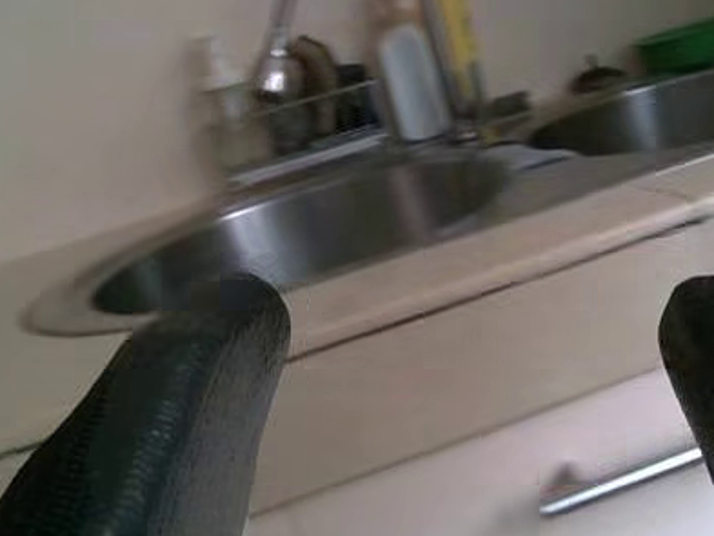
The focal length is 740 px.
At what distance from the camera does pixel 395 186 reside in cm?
82.2

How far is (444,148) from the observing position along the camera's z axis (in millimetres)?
823

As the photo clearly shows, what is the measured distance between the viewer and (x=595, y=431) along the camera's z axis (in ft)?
1.315

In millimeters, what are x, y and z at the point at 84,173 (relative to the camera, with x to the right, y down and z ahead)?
(-320, -113, 906)

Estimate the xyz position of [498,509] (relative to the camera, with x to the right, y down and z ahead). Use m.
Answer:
(0.078, 0.132, 0.407)

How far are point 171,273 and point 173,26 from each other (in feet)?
1.014

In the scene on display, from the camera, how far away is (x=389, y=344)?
372mm

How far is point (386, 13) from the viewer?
2.819 ft

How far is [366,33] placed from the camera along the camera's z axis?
900mm

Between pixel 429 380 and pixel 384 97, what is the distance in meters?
0.554

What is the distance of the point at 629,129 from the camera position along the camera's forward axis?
84.5 centimetres

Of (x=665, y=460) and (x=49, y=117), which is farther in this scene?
(x=49, y=117)

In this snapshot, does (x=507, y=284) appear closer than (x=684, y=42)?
Yes

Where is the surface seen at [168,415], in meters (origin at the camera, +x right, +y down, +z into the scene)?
(-0.016, 0.013, 0.068)

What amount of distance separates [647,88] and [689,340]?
2.737 feet

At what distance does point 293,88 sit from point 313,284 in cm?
45.7

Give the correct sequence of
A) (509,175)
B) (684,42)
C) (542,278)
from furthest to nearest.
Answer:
(684,42) > (509,175) > (542,278)

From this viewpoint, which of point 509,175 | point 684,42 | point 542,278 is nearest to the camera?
point 542,278

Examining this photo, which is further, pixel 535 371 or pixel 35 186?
pixel 35 186

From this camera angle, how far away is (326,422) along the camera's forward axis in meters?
0.380

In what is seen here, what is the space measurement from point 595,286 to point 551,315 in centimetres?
2.7

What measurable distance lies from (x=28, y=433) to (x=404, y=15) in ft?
2.117

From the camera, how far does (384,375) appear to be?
1.233 ft
